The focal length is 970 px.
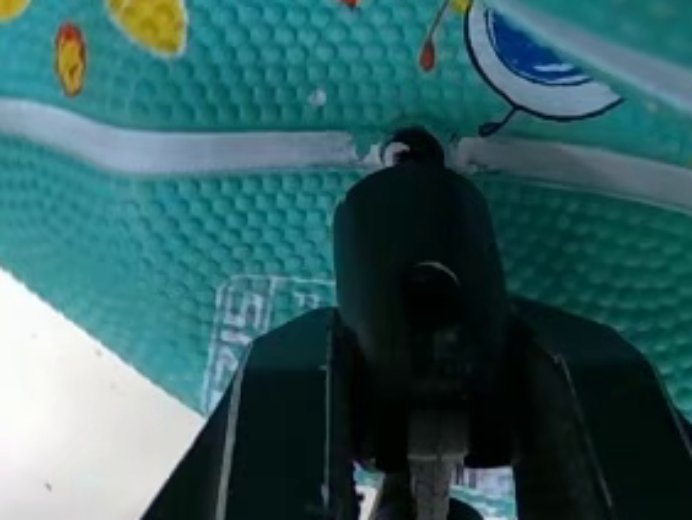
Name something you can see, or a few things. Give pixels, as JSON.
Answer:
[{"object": "needle", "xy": [408, 283]}]

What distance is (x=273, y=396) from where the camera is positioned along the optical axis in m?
0.079

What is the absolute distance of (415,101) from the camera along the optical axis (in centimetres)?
10.7

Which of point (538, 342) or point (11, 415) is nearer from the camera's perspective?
point (538, 342)

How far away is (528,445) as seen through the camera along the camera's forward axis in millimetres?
88

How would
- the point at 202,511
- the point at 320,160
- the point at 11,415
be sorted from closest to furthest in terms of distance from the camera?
the point at 202,511, the point at 320,160, the point at 11,415

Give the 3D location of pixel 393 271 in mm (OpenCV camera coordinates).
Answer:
(4, 1, 91)

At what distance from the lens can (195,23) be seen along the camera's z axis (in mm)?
109

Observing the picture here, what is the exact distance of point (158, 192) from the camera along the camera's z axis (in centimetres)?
12.1

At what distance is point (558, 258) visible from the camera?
0.358ft

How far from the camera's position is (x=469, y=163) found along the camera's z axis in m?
0.108

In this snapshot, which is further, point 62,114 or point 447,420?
point 62,114

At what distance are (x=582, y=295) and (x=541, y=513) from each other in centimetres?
3.2

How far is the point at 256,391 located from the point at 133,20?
0.054 m

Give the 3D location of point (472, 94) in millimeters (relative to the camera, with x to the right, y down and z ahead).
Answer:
(14, -18, 104)

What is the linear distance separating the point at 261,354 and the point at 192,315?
0.045 m

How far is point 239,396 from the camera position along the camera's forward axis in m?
0.079

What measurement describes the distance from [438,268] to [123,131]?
0.162 ft
